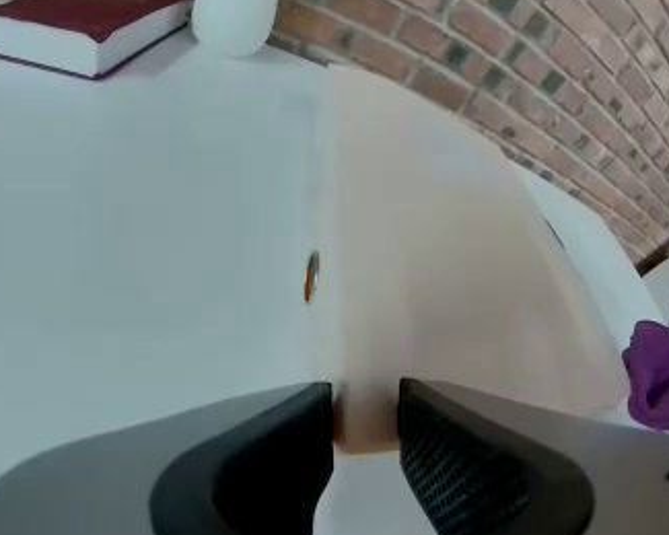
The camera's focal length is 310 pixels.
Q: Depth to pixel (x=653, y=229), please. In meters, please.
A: Roughly 0.783 m from the viewpoint.
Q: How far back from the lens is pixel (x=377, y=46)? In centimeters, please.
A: Estimated at 42.4 cm.
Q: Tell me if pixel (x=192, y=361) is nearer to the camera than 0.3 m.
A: yes
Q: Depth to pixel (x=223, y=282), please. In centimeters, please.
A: Close to 18.7 cm.
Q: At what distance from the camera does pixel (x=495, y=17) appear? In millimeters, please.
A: About 366 mm.
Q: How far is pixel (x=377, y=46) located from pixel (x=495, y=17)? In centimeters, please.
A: About 20.2 cm, straight-line.
